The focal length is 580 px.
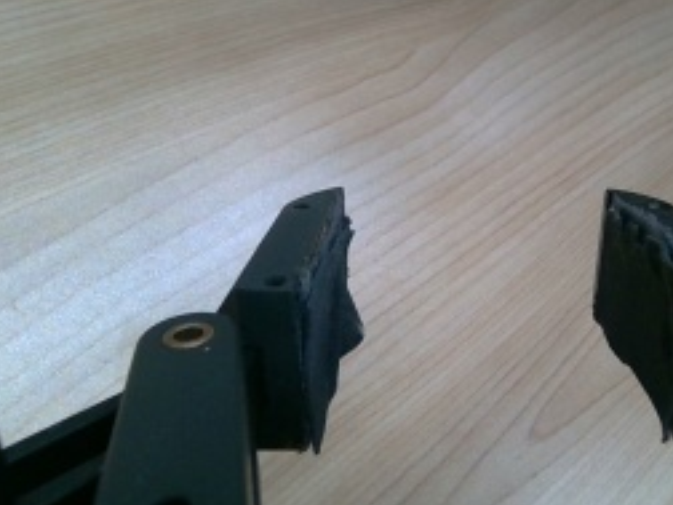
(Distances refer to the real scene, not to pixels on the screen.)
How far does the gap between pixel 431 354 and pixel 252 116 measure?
9.1 cm

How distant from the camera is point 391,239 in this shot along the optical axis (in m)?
0.181

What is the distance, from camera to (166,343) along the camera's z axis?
0.238 feet

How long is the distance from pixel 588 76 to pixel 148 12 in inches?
6.69

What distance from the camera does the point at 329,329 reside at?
0.087m

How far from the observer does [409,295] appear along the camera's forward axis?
17.7cm

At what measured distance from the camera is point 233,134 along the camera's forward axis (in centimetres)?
17.8

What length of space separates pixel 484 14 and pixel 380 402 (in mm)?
157

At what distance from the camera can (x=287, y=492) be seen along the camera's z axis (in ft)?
0.494

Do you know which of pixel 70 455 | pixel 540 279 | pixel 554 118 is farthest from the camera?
pixel 554 118

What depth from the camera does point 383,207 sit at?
0.603 feet

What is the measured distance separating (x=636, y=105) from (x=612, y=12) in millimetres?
50

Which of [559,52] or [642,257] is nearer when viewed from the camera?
[642,257]

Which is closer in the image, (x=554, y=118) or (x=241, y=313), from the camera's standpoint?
(x=241, y=313)

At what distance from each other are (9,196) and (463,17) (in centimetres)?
16.6

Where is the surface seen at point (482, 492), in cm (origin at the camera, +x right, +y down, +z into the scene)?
(4.2, 6.8, 16.3)

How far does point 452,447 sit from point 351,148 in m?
0.097

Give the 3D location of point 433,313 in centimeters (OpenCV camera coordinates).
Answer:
(3.0, 1.9, 17.6)

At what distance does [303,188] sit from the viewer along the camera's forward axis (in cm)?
17.8

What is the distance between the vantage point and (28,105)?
16.5cm

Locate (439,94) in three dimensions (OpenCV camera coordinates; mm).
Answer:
(38, -57, 204)

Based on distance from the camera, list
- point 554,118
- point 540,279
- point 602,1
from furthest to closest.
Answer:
1. point 602,1
2. point 554,118
3. point 540,279

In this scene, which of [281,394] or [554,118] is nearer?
[281,394]
